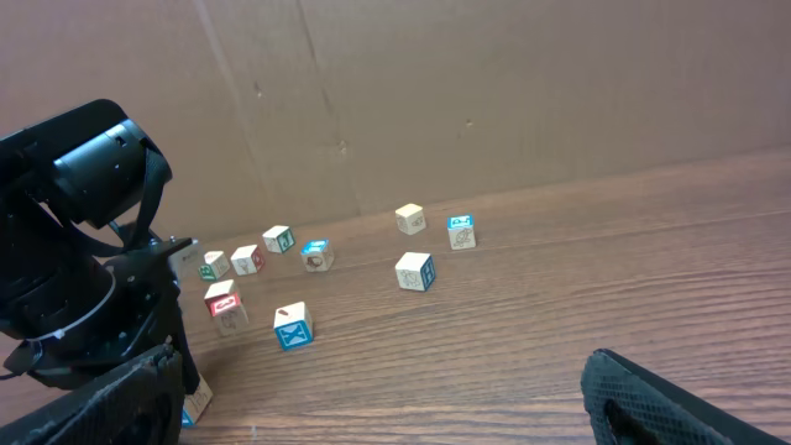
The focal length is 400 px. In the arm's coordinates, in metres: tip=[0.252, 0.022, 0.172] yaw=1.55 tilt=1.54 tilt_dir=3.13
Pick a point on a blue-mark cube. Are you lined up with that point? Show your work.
Blue-mark cube: pixel (292, 315)
Spot straight below the gripper: below the image
Error right in the image ≈ -0.140 m
Error up in the image ≈ 0.244 m
Image right, in the arm's axes = (cos(yaw), sin(yaw)) = (cos(1.55), sin(1.55)) = (0.021, 1.000)
Image up, in the arm's axes = (-sin(yaw), cos(yaw)) = (-1.000, 0.021)
Move = error right · image right + error up · image up = -0.140 · (0.021, 1.000) + 0.244 · (-1.000, 0.021) = (-0.247, -0.135) m
Target = tip + move = (0.252, 0.022) + (-0.247, -0.135) = (0.005, -0.113) m
Distance to move = √((-0.247)² + (-0.135)²) = 0.281 m
Lined up (within 0.02 m)? 0.281 ≥ 0.02, so no
